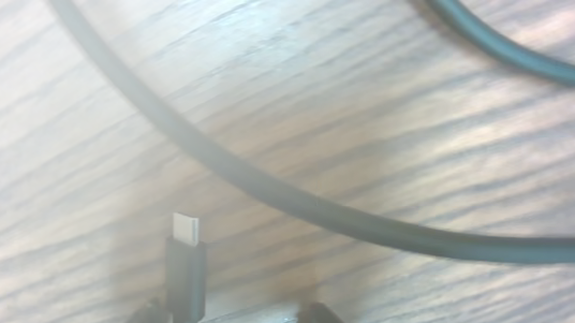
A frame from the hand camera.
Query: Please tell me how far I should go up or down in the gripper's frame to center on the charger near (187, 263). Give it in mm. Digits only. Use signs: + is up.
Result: 17
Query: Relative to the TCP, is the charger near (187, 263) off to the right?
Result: No
